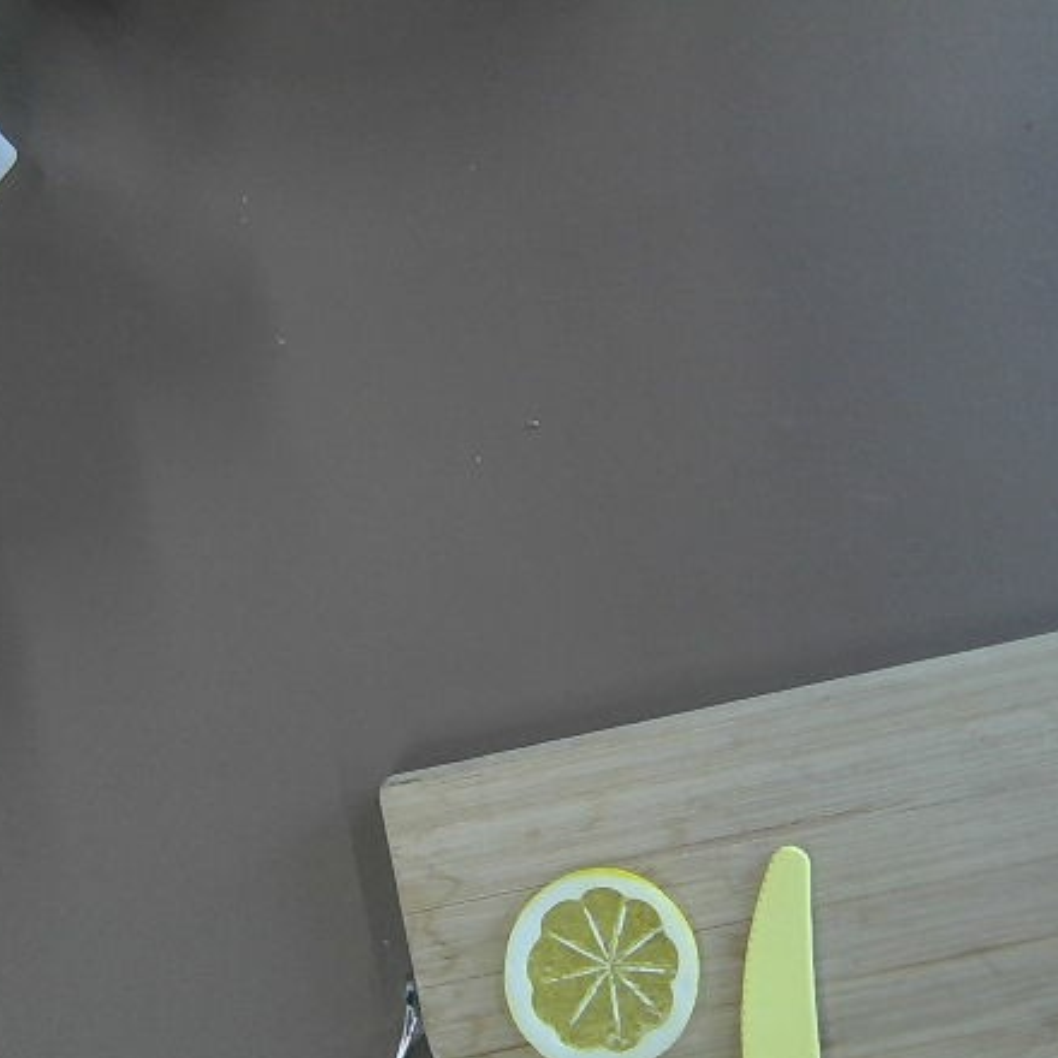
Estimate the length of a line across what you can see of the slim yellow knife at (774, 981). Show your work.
Physical span ≈ 2.1 cm
Opposite edges: (743, 983), (815, 979)
Span in the image = √((815 - 743)² + (983 - 979)²) = 72 px
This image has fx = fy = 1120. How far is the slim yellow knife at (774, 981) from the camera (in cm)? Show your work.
Distance from the camera = focal length · physical span / span in the image = 1120 · 2.1 / 72 = 32.7 cm
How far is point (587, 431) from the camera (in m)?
0.374
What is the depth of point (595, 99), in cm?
39.0
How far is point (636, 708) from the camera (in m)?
0.361
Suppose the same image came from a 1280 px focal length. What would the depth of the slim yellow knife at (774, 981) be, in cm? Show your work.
Distance from the camera = focal length · physical span / span in the image = 1280 · 2.1 / 72 = 37.3 cm
